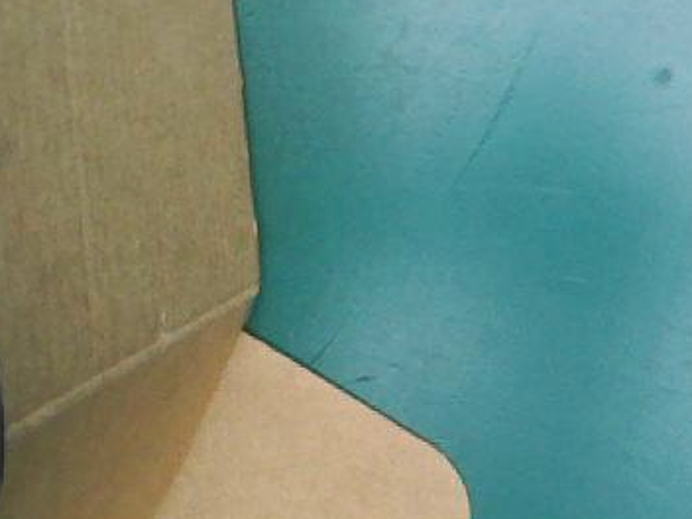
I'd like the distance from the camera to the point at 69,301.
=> 15.5 cm
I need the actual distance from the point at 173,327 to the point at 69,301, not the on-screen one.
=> 4.4 cm
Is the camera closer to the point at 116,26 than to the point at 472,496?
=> yes
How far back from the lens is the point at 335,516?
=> 26.2 cm
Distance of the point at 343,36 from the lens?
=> 23.8 cm
